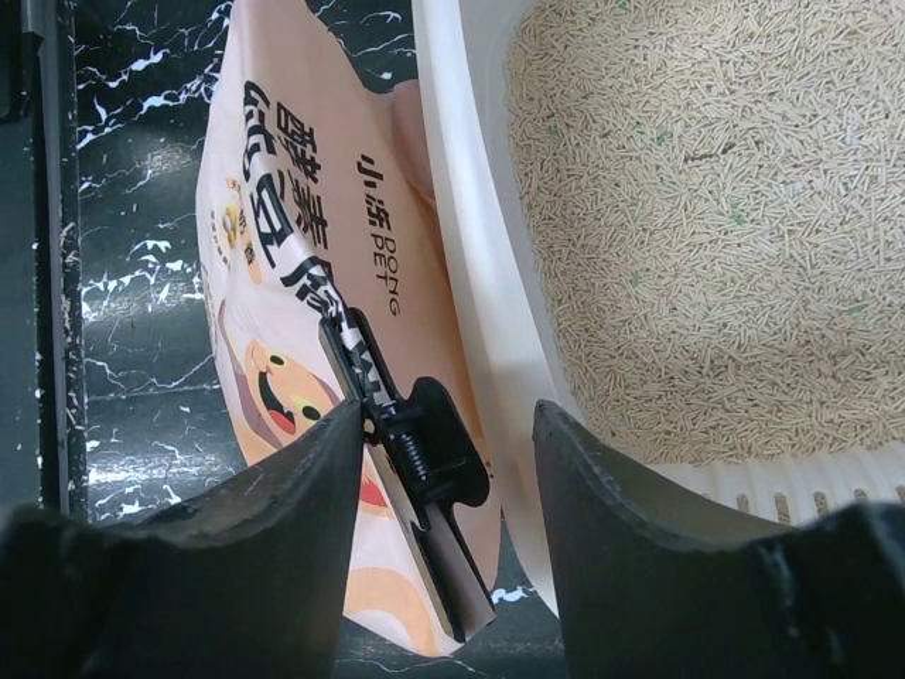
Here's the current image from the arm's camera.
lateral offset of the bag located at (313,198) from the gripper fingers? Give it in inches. 1.8 in left
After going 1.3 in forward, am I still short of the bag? yes
